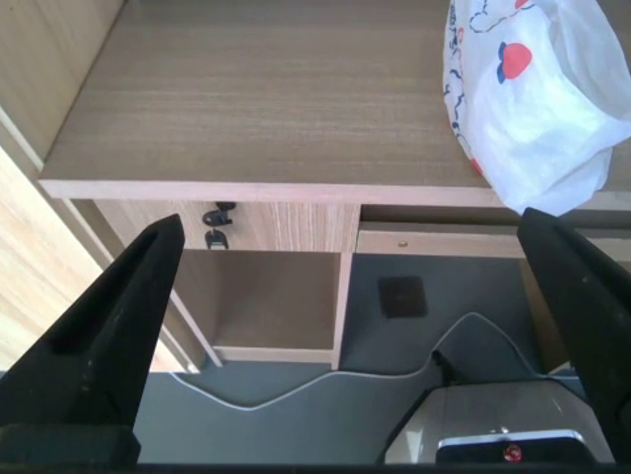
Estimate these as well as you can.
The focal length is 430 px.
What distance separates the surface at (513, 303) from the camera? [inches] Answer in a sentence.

The range from the camera to the surface at (513, 303) is 44 inches.

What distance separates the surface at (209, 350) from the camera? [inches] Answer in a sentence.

The range from the camera to the surface at (209, 350) is 36 inches.

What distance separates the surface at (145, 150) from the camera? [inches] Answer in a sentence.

The range from the camera to the surface at (145, 150) is 17 inches.

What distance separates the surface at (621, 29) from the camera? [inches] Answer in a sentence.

The range from the camera to the surface at (621, 29) is 22 inches.

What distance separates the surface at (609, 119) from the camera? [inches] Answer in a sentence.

The range from the camera to the surface at (609, 119) is 13 inches.

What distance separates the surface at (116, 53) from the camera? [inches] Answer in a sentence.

The range from the camera to the surface at (116, 53) is 21 inches.

